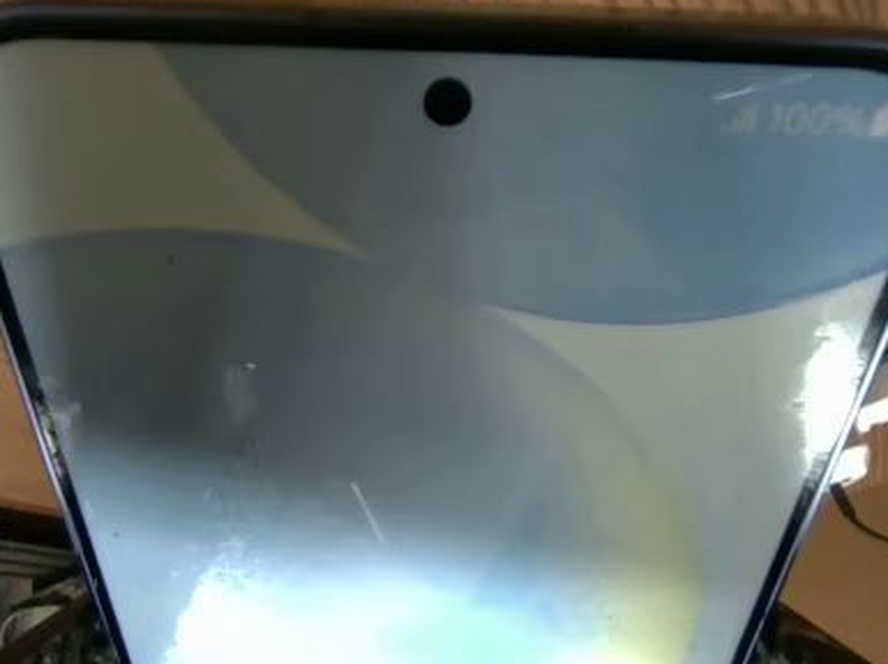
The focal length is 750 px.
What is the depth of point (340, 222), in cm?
6.1
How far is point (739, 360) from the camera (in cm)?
6.6
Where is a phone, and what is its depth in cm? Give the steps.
Location: (450, 273)
Edges: (20, 388), (855, 403)
Apparent span = √((855 - 20)² + (403 - 388)²) = 835 px
Actual span ≈ 7.7 cm
Distance from the camera = focal length · actual span / apparent span = 750 · 7.7 / 835 = 6.9 cm
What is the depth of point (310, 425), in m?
0.071
